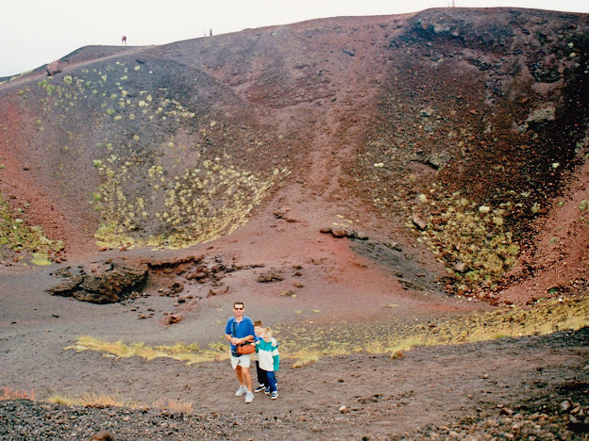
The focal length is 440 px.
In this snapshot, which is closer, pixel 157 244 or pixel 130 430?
pixel 130 430

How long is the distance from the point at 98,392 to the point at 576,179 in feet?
84.5

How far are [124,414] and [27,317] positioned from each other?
1327 centimetres

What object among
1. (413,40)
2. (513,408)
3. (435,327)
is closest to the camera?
(513,408)

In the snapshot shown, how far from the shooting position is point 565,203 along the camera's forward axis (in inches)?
930

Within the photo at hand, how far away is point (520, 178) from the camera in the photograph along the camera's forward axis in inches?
1044

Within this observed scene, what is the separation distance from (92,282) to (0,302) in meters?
4.22

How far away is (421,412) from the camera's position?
679 centimetres

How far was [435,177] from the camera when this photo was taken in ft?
92.9

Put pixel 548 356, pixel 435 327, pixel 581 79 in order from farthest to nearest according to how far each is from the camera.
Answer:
1. pixel 581 79
2. pixel 435 327
3. pixel 548 356

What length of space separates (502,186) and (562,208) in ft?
12.5

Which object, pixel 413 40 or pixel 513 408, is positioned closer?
pixel 513 408

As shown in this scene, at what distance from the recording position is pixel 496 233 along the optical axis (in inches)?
946

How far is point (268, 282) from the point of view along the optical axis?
68.2 ft

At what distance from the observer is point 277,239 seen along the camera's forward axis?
2430 cm

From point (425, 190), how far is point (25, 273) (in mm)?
23335

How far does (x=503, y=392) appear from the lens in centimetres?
691

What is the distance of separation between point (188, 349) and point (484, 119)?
26.3 metres

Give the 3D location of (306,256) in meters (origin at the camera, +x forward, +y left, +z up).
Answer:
(22.20, -0.59, -1.85)

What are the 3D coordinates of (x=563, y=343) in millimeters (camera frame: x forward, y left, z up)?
(9218, -5614, -2580)

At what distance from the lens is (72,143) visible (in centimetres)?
3474

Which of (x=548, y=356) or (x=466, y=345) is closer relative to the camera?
(x=548, y=356)

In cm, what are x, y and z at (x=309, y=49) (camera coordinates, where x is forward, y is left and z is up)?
(4234, -138, 1637)
